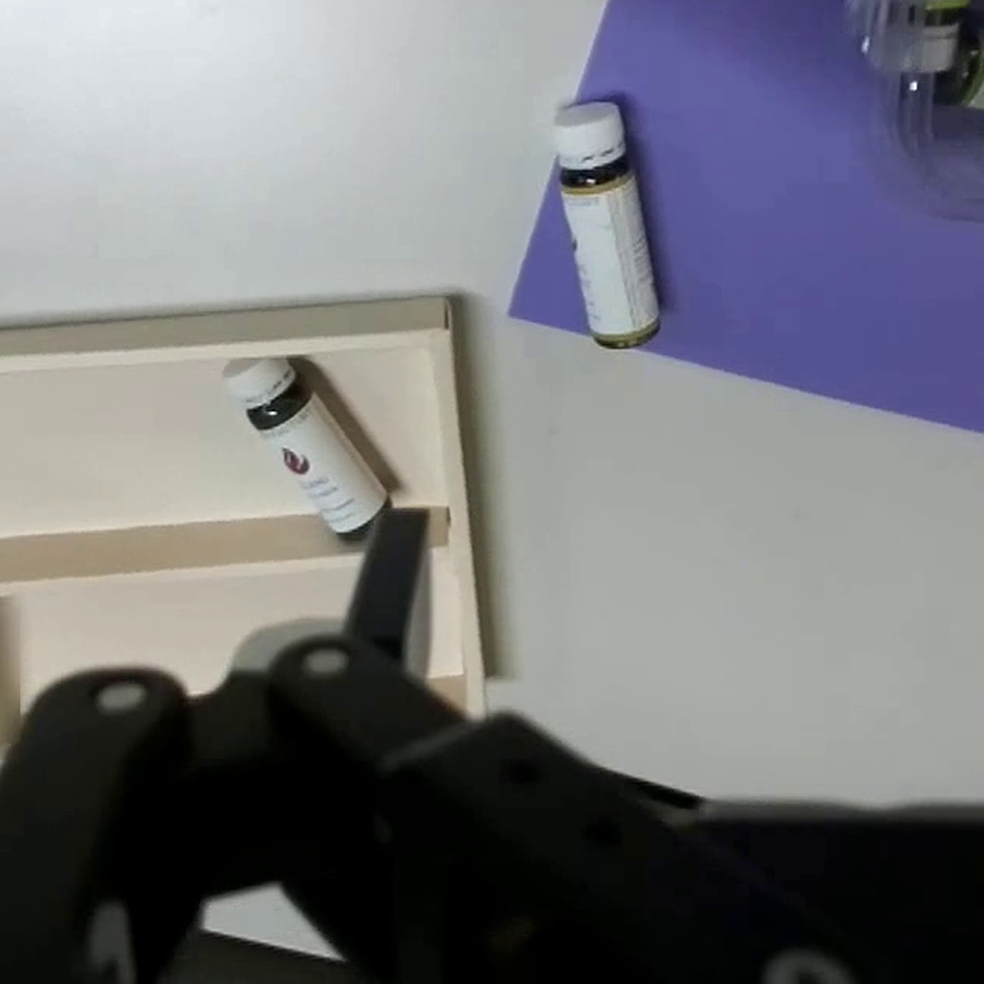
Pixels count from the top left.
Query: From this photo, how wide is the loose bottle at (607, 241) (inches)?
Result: I'd say 1.0 in.
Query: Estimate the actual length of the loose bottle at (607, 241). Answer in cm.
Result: It's about 8.1 cm long.
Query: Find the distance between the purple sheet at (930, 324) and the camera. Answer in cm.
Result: That's 41.6 cm.
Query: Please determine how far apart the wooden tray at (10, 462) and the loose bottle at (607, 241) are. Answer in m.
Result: Looks like 0.231 m.
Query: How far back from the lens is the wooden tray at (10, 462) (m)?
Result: Its depth is about 0.416 m.
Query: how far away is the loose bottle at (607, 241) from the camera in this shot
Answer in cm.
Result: Depth: 36.5 cm.
